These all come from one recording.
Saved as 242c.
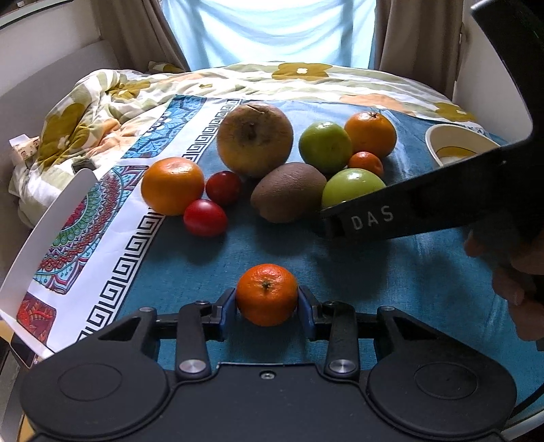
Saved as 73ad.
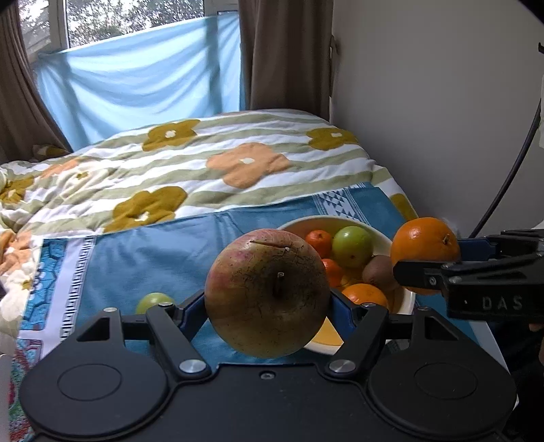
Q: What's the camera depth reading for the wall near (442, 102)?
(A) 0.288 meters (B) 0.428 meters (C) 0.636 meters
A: C
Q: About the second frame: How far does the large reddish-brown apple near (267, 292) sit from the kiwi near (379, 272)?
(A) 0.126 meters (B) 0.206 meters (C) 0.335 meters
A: B
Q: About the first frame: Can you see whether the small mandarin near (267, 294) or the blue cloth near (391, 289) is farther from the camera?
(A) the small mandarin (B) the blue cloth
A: B
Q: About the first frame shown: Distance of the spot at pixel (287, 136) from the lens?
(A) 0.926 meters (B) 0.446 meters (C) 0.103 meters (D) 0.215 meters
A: D
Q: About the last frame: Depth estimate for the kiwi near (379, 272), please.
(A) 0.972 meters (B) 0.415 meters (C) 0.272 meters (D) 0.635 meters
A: C
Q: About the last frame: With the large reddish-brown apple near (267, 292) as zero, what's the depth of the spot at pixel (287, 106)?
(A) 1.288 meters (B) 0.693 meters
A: A
